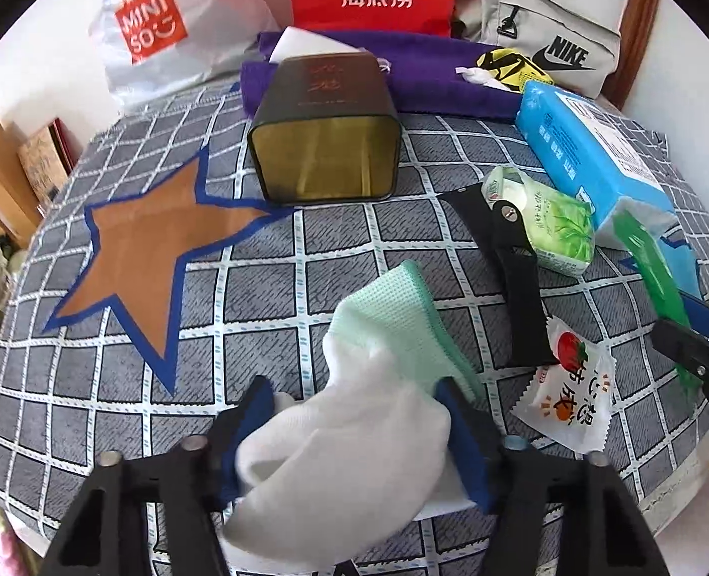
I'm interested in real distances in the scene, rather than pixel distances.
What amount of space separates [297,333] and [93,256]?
0.18m

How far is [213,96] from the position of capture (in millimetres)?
281

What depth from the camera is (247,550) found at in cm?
5.7

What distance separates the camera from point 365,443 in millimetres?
83

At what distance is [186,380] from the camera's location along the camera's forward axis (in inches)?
5.09

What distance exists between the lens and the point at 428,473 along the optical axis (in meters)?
0.08

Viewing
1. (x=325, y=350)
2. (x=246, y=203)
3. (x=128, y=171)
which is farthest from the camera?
(x=128, y=171)

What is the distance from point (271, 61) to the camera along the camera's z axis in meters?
0.21

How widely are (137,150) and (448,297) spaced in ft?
1.04

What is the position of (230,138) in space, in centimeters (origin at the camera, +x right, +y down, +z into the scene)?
(-10.4, -12.7, 22.5)

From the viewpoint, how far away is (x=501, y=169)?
168 mm

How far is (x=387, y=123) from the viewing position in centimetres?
14.0

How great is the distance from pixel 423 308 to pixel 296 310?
0.06 m

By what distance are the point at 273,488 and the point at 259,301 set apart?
9.8cm

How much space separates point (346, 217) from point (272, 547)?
0.16 m

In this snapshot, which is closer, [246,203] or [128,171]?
[246,203]

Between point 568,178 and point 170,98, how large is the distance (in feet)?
1.44

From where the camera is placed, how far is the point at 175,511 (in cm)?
4.7

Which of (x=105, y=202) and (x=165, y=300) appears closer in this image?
(x=165, y=300)

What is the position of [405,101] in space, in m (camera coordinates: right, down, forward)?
(0.045, -0.164, 0.234)

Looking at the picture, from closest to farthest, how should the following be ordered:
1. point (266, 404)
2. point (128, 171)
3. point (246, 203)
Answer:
point (266, 404), point (246, 203), point (128, 171)

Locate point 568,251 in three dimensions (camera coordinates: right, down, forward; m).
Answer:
(0.122, -0.022, 0.145)

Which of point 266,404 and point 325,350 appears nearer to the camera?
point 266,404
